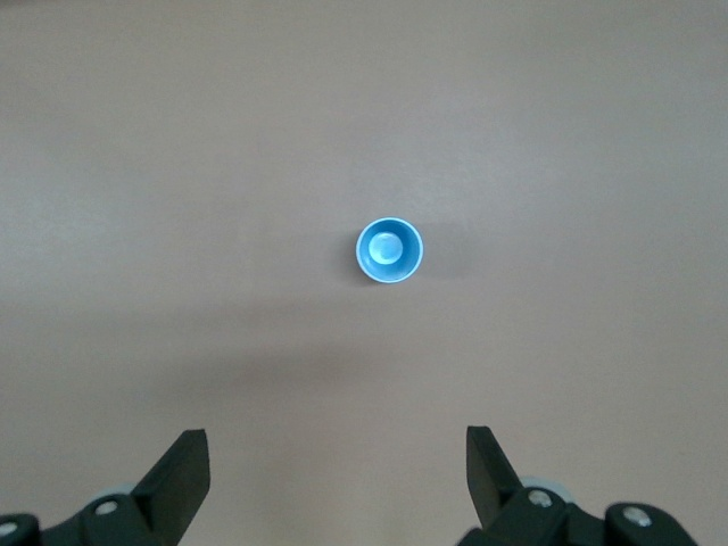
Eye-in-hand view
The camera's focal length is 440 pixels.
Operator: is the surface at x=61, y=325 closer than 30 centimetres to the camera
Robot: No
Operator: Say which is more distant from the camera: the surface at x=444, y=521 or the surface at x=23, y=527.
Robot: The surface at x=444, y=521
Operator: Give the depth of the surface at x=271, y=248 relative to the camera.
Robot: 63.2 centimetres
Operator: how far the surface at x=258, y=233 from the surface at x=61, y=325
Robot: 32.7 centimetres
Operator: Find the depth of the surface at x=125, y=416.
Robot: 65.8 centimetres
Operator: What's the as-the-crow-flies distance from the surface at x=271, y=248 to the surface at x=23, y=527?
Robot: 54.7 centimetres
Operator: Depth reading at the surface at x=258, y=233?
Robot: 63.0 centimetres
